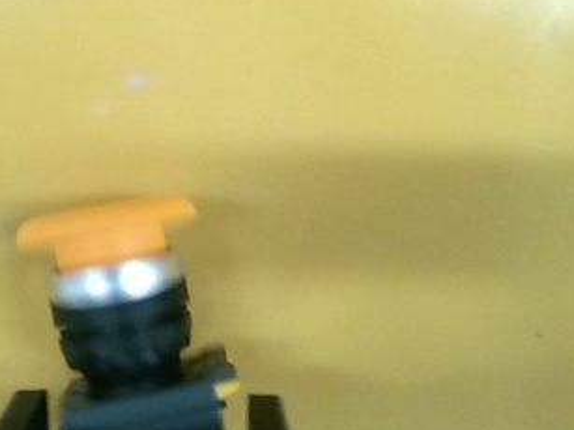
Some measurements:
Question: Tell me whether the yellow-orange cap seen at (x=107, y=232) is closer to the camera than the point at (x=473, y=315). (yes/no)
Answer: yes

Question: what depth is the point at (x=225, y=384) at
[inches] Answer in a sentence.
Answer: Measured from the camera, the point at (x=225, y=384) is 6.2 inches away.

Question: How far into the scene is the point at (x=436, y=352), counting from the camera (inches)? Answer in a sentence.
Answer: The distance between the lens and the point at (x=436, y=352) is 7.7 inches.

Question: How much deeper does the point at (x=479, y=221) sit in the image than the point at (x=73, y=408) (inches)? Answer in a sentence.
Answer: Seen from the camera, the point at (x=479, y=221) lies further off than the point at (x=73, y=408) by about 1.4 inches.

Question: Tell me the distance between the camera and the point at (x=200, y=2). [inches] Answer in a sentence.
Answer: The depth of the point at (x=200, y=2) is 6.5 inches.

